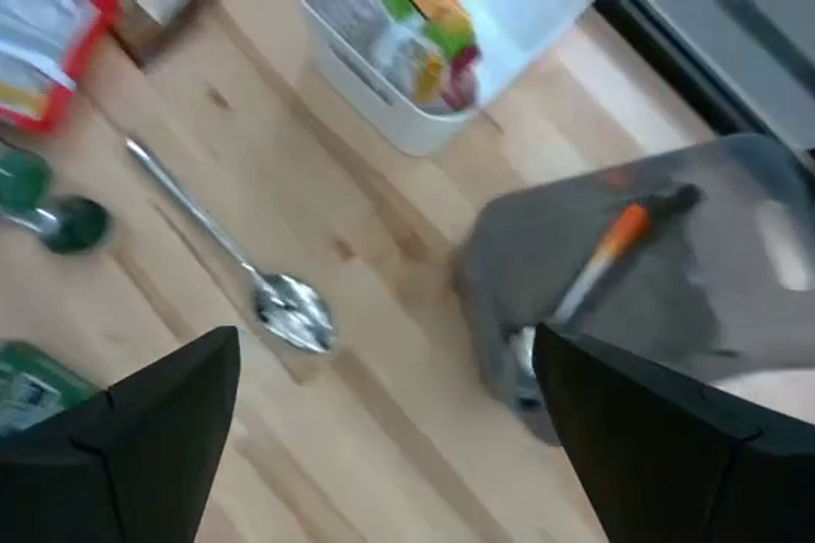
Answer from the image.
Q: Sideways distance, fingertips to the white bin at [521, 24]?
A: right by 0.119 m
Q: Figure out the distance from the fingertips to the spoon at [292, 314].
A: ~0.227 m
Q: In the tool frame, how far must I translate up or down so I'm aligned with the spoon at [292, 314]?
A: down by 0.089 m
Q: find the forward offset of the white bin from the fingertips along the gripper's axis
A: ~0.321 m
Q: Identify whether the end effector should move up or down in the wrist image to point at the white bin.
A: up
